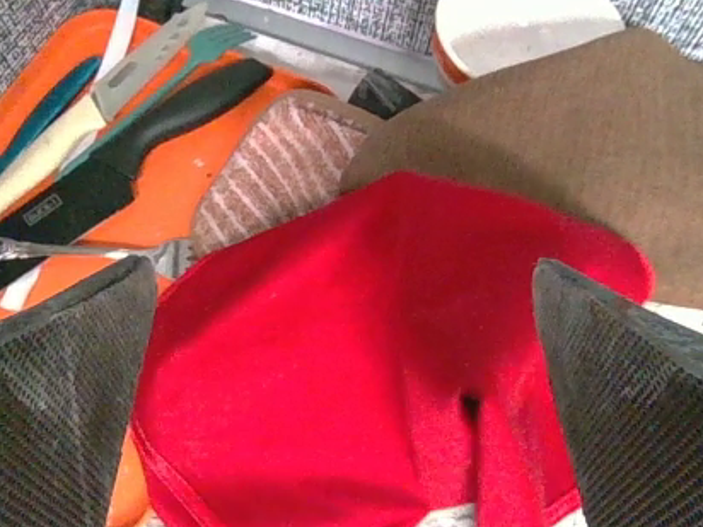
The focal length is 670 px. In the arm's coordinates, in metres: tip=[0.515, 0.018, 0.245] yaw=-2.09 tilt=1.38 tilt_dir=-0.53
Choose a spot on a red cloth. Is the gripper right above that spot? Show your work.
Red cloth: at (345, 384)
Spot straight below the gripper: (316, 428)
Gap right in the picture: about 0.013 m
Gap up in the picture: about 0.017 m
Picture right, in the arm's axes = (cos(yaw), sin(yaw)) = (cos(-2.09), sin(-2.09)) = (-0.496, -0.868)
Picture up, in the arm's axes = (-sin(yaw), cos(yaw)) = (0.868, -0.496)
Move = gap right * picture right + gap up * picture up = 0.013 * (-0.496, -0.868) + 0.017 * (0.868, -0.496) = (0.008, -0.020) m
Goal = tip + move = (0.515, 0.018) + (0.008, -0.020) = (0.523, -0.002) m
Distance to move = sqrt(0.008^2 + (-0.020)^2) = 0.022 m
Lined up (within 0.02 m)? 0.022 >= 0.02, so no
